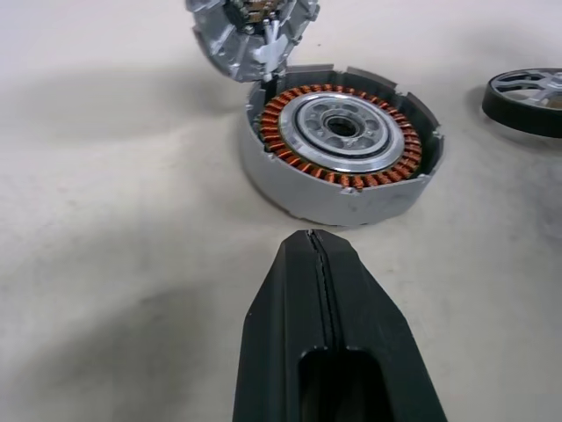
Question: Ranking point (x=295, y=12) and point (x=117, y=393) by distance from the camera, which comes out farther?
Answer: Point (x=295, y=12).

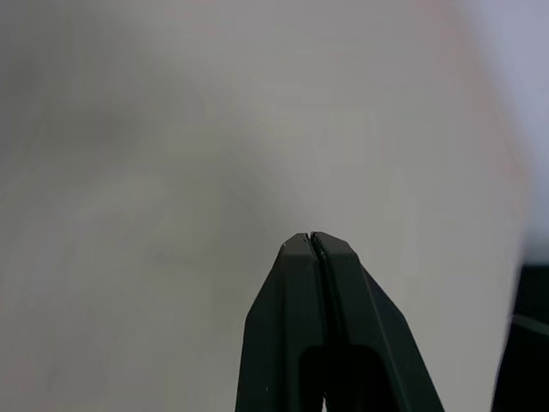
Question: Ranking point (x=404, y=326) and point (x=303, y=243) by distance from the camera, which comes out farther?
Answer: Point (x=303, y=243).

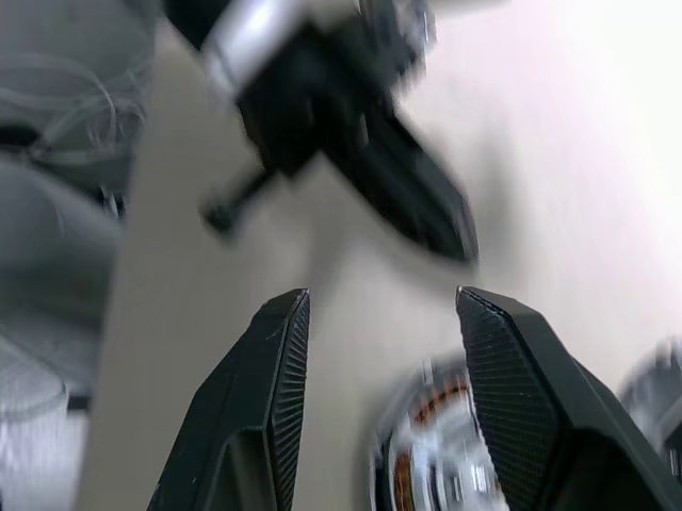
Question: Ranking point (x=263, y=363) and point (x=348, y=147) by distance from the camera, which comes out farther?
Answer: Point (x=348, y=147).

